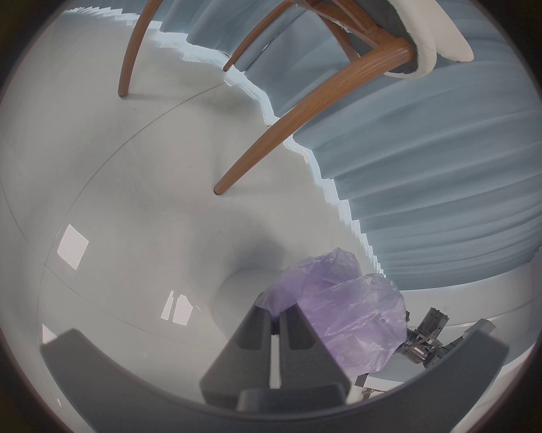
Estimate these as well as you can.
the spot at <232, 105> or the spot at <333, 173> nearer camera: spot at <232, 105>
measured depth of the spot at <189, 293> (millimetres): 259
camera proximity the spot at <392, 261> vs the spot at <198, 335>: spot at <198, 335>
